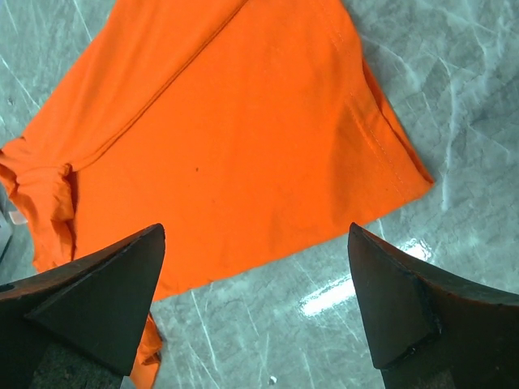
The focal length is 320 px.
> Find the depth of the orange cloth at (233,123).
11.3 inches
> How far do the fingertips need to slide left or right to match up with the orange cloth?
1.0 inches left
